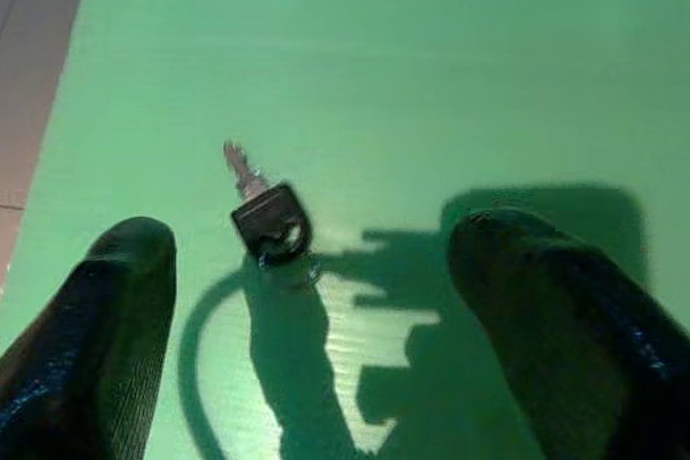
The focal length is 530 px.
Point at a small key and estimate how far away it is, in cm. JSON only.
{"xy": [272, 222], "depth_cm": 15.1}
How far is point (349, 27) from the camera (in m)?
0.168
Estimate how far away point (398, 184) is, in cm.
15.0
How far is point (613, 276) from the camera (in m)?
0.070
